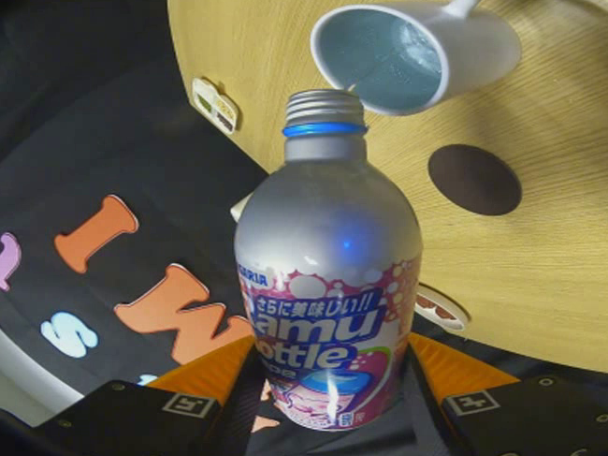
### For a time-of-flight sensor at the lens, would the bottle at 328,236 or the white mug return its echo later? Answer the bottle at 328,236 or the white mug.
the white mug

### Reading the picture downward from its upper edge, which comes last, the bottle at 328,236 or the white mug?
the bottle

### A scan reads the image's pixels row by row starting from the top. Which does it reach first, the bottle at 328,236 or the white mug?
the white mug

### If a cord tied at the lens exactly reached the bottle at 328,236, would it be too short for the white mug?
yes

